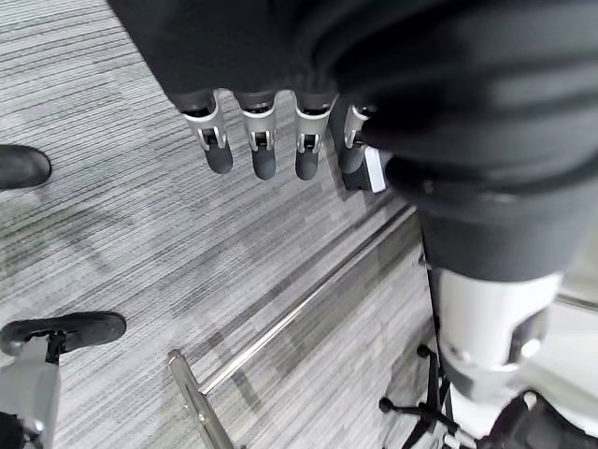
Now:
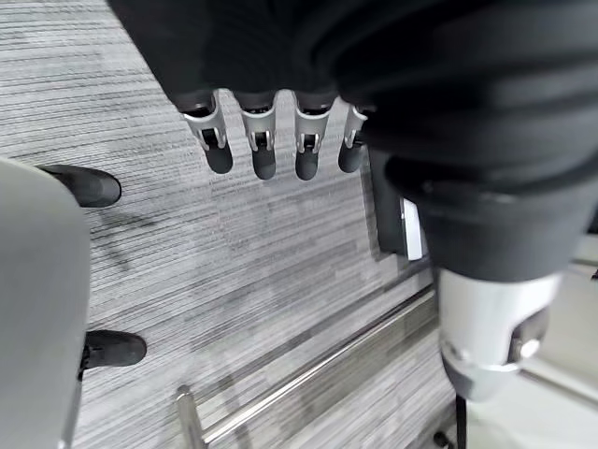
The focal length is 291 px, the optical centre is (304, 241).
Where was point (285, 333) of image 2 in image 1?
[265, 284]
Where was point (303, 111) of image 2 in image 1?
on the gripper
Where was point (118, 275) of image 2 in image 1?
[74, 256]
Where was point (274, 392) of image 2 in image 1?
[263, 335]
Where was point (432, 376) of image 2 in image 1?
[410, 297]
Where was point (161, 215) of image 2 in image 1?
[104, 185]
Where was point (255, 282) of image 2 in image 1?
[224, 240]
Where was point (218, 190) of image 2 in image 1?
[161, 148]
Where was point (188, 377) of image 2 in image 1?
[176, 341]
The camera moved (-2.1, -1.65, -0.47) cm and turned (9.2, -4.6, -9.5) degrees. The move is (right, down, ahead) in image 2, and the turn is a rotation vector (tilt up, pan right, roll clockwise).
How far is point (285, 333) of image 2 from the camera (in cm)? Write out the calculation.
Match in image 1: (265, 284)
Lens distortion: small
With the camera's turn undone = (265, 284) rotated by (-9.2, 4.6, 9.5) degrees = (277, 327)
Disparity in x = 277 − 285 = -8 px, too small to triangulate
Estimated depth ≈ 76.1 cm
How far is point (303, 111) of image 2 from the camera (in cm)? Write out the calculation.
Match in image 1: it moves with the camera, so can't triangulate
Estimated depth ≈ 11.8 cm
